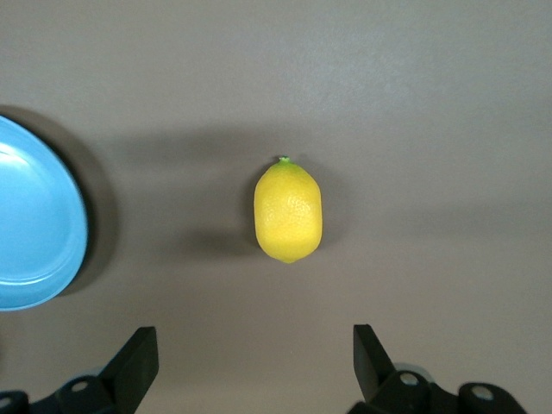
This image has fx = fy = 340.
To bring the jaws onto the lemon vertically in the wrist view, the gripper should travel 2.2 inches up.
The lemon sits 10.4 inches from the camera.
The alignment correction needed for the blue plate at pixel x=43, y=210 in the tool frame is 8.4 inches left and 1.5 inches up.
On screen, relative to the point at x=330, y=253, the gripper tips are lower.
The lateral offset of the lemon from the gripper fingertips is 0.8 inches right.
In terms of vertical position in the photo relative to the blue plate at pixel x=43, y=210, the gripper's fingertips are further down.
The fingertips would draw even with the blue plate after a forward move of 6.4 inches.
